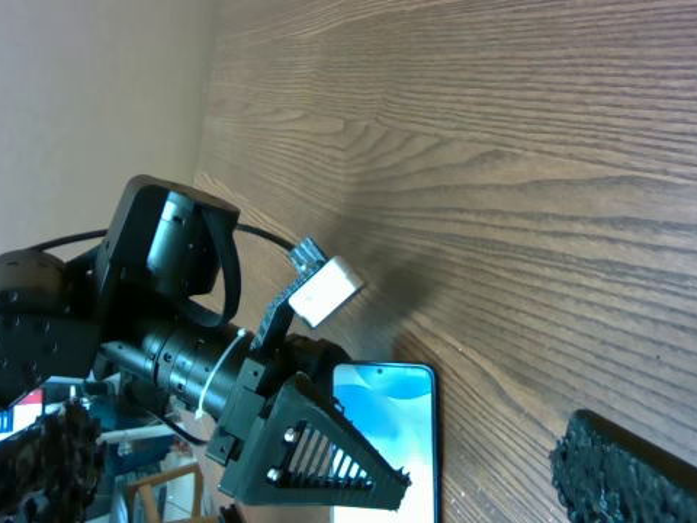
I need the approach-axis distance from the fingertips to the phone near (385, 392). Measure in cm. 18.1
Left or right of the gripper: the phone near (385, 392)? right
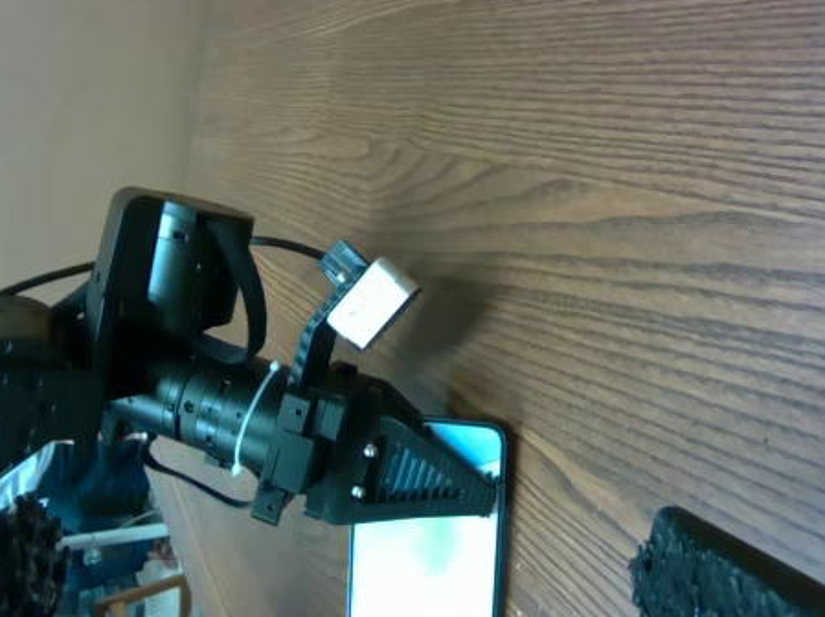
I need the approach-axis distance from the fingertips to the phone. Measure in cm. 17.0
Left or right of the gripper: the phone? right
